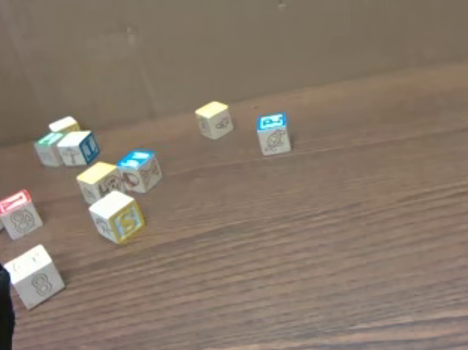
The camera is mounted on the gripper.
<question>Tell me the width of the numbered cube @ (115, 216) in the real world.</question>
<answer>Approx. 1.6 inches</answer>
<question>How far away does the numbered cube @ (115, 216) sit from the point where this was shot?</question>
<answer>Approx. 16.1 inches</answer>
